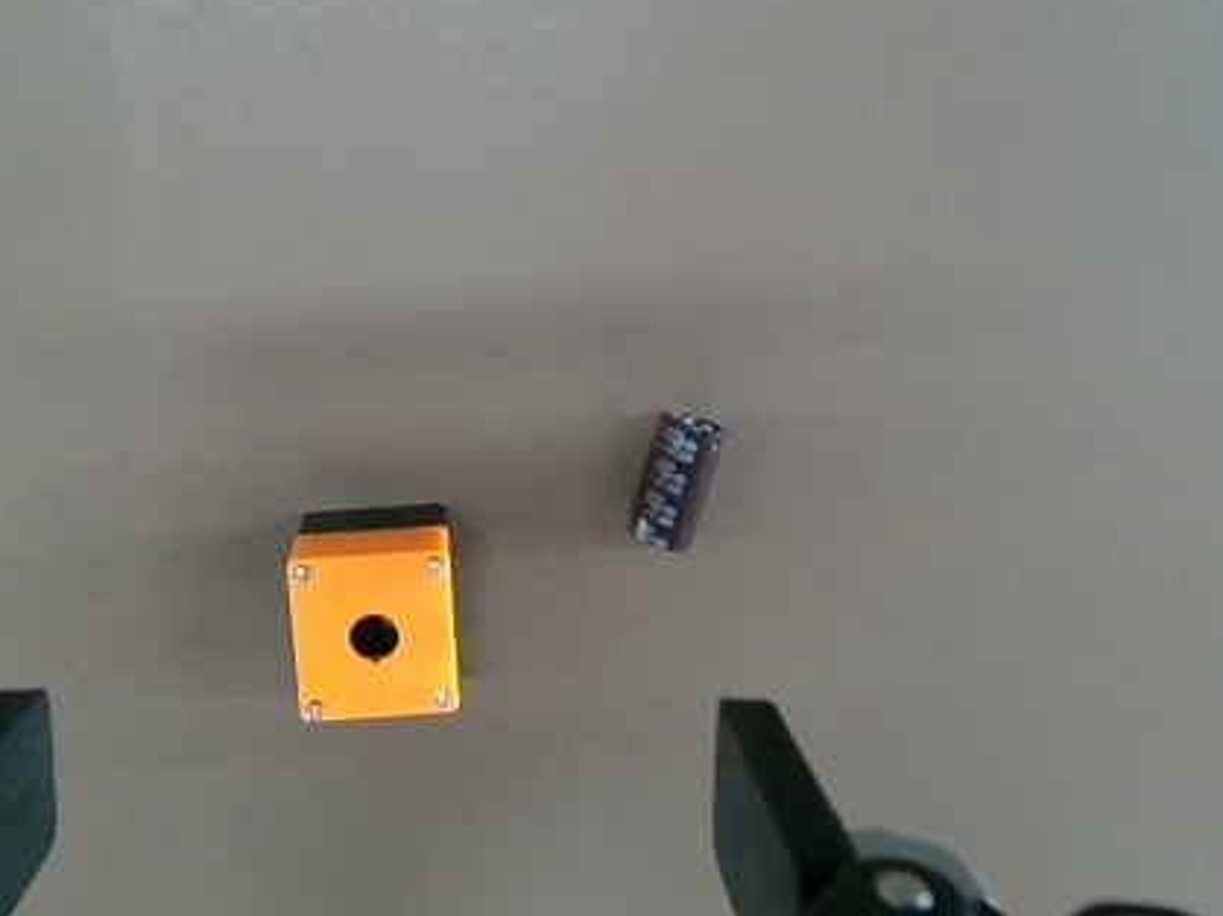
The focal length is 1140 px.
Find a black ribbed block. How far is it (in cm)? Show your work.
Location: (677, 481)
Endpoints: (655, 548), (695, 416)
Size in the image = √((695 − 655)² + (548 − 416)²) = 138 px
Actual size ≈ 6.6 cm
Distance from the camera = focal length × actual size / size in the image = 1140 × 6.6 / 138 = 54.5 cm
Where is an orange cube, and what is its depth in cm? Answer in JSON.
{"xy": [373, 621], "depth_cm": 52.3}
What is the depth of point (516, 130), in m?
0.53
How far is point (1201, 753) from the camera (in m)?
0.60
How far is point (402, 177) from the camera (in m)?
0.53
